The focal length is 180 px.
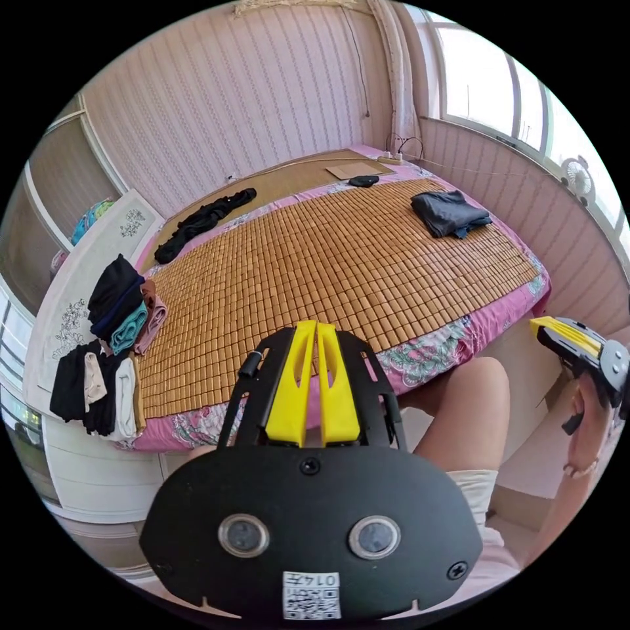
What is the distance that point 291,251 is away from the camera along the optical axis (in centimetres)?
64.7

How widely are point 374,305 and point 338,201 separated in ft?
2.006

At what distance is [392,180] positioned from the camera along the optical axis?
32.16 inches

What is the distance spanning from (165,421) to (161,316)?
42.0 centimetres

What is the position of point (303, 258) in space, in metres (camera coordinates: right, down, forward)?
(-0.049, -0.216, 0.614)

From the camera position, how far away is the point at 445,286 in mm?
457

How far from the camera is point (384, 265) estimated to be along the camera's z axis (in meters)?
0.531

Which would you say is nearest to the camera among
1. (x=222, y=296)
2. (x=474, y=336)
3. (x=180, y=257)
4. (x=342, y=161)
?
(x=474, y=336)

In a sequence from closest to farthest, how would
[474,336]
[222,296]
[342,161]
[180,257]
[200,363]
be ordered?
[474,336], [200,363], [222,296], [180,257], [342,161]

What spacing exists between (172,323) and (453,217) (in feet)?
3.875

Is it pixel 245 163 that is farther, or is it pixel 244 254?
pixel 245 163

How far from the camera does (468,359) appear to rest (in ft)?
1.288

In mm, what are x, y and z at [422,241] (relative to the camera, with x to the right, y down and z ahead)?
(369, -280, 554)

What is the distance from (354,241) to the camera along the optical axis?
0.609m

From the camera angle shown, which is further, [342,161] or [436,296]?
[342,161]

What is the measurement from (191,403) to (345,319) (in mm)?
500

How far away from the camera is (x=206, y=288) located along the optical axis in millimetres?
642

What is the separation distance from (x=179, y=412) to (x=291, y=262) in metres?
0.611

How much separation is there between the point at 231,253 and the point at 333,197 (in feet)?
1.844

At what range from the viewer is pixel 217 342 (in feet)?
1.672

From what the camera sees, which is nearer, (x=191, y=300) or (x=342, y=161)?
(x=191, y=300)

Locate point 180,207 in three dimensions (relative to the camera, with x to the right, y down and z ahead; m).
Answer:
(-1.394, -1.164, 1.348)

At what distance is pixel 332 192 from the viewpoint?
2.716ft
